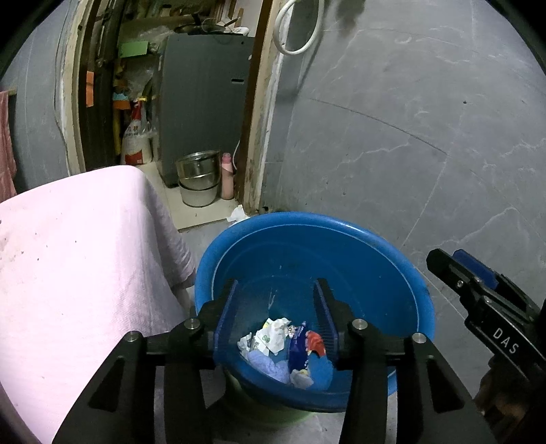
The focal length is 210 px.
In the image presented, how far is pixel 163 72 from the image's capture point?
2.120ft

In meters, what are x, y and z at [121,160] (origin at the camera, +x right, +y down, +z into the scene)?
(-1.123, -0.515, 1.171)

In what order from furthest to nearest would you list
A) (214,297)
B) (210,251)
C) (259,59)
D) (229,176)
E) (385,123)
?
(229,176), (259,59), (385,123), (210,251), (214,297)

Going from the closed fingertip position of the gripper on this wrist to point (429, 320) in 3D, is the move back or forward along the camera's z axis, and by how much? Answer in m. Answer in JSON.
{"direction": "forward", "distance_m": 0.034}

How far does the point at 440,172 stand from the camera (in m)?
0.36

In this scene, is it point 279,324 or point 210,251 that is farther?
point 279,324

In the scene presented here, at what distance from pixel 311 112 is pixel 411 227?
1.683 ft

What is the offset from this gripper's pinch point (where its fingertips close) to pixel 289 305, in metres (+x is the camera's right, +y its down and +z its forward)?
(0.030, 0.113, 0.266)

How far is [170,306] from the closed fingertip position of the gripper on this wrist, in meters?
0.08

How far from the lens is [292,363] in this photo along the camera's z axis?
12.81 inches

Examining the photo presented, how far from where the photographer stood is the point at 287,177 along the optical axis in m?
0.88

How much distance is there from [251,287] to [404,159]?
466 mm

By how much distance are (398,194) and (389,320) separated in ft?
1.19

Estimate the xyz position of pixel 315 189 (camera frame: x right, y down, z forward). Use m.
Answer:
(0.150, -0.152, 0.751)

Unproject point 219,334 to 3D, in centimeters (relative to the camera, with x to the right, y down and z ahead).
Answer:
(-2.2, 4.1, 7.3)

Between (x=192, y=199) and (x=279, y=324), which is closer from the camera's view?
(x=279, y=324)

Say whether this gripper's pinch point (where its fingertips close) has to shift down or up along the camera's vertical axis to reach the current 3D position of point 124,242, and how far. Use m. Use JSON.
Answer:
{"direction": "up", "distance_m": 0.027}

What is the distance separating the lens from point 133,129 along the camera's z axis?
108.3cm

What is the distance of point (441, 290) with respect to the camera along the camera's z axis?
0.40 m

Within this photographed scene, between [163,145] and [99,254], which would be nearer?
[99,254]

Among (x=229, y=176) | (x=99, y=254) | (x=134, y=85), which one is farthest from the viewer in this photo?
(x=134, y=85)

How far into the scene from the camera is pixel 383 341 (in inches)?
2.50

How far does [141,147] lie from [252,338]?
1473 millimetres

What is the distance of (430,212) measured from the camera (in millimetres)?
403

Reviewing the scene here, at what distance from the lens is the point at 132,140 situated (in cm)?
112.2

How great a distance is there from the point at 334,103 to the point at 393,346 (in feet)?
2.26

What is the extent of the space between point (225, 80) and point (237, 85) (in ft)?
0.26
